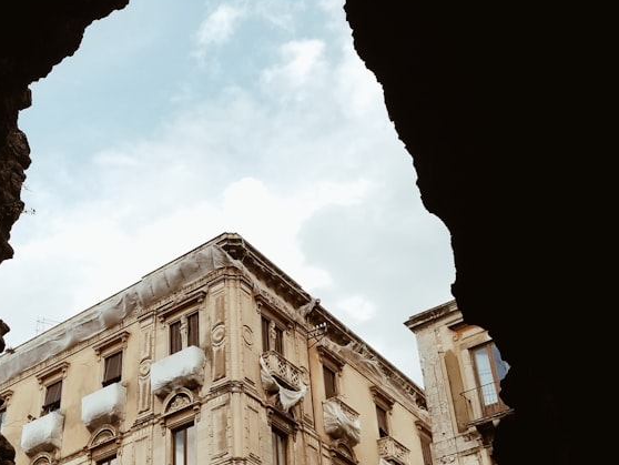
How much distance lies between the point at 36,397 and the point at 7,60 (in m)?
21.2

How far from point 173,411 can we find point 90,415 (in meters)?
2.72

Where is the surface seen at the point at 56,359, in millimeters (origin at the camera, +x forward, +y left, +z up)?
(24083, 8221, -4126)

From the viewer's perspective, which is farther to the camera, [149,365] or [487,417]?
[149,365]

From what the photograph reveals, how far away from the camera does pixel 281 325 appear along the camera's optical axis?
23.1 m

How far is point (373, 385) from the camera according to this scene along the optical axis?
26075 millimetres

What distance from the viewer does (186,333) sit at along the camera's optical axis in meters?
21.8

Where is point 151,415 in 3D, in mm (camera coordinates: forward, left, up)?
(20497, 4297, -5015)

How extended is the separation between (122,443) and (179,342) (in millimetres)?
3252

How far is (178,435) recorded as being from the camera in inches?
790

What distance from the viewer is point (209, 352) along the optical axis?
20.9 m

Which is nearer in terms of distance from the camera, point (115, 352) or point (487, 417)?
point (487, 417)

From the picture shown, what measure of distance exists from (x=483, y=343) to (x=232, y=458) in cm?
670

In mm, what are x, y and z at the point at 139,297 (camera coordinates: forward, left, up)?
(23059, 5200, -2010)

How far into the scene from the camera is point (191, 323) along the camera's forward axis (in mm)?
21916

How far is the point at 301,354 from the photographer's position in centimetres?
2336

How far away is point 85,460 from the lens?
2110 centimetres

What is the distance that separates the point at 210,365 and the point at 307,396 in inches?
134

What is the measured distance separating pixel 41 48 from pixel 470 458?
51.1ft

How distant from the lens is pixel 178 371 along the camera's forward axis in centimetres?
2039
